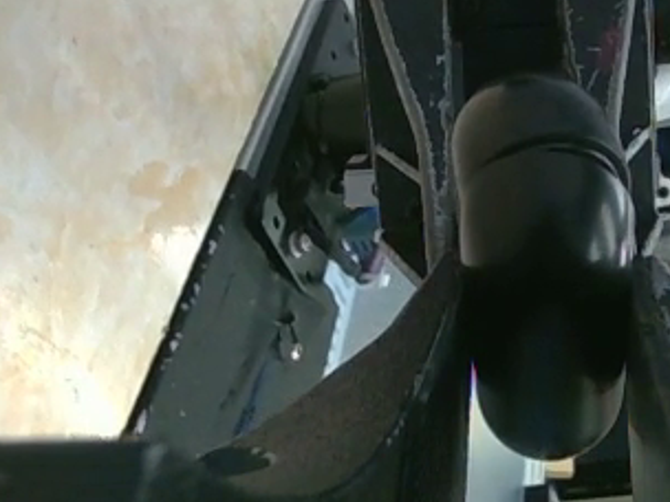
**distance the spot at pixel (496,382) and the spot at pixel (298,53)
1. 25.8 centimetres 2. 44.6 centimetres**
2. 44.6 centimetres

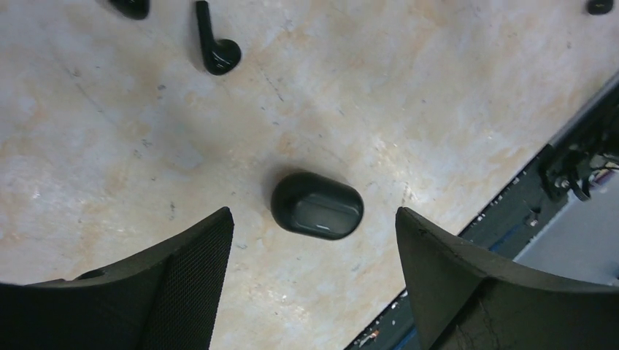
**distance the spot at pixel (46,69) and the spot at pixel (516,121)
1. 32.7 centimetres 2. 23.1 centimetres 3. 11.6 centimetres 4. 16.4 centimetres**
1. 32.7 centimetres

